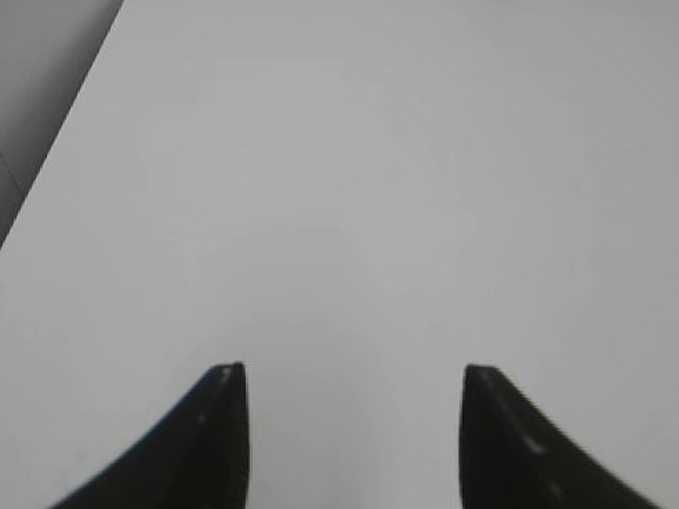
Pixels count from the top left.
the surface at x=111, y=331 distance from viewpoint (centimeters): 40.7
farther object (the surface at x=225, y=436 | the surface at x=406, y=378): surface at x=406, y=378
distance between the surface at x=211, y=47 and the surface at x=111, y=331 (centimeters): 30.2
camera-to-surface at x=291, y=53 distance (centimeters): 59.2
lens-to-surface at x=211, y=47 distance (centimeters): 60.1
